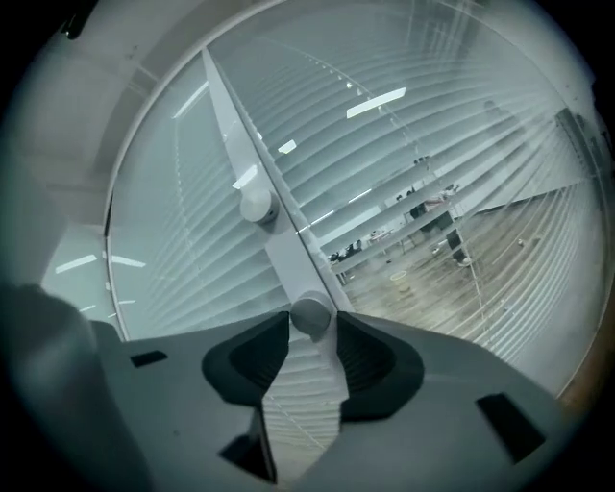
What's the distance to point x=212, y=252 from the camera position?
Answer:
Roughly 190 millimeters
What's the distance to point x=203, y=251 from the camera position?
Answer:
Roughly 196 millimeters
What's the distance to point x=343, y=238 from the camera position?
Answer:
Roughly 141 millimeters
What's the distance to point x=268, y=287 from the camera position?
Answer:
Roughly 166 millimeters
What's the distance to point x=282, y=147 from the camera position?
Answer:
Roughly 159 millimeters
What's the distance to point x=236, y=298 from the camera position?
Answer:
Roughly 177 millimeters
